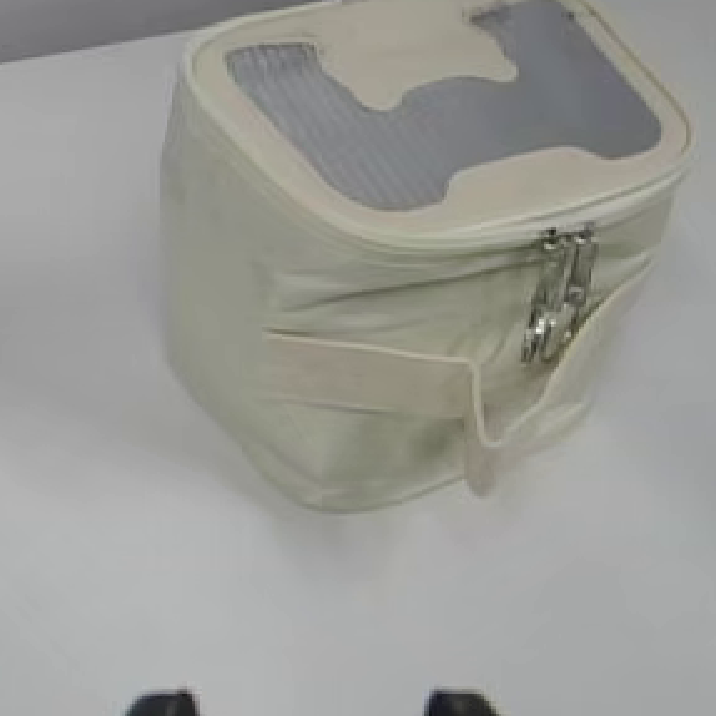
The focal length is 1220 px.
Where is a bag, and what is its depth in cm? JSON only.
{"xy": [417, 183], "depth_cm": 44.5}
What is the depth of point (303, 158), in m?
0.445
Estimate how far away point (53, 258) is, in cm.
61.6
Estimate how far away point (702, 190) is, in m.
0.696
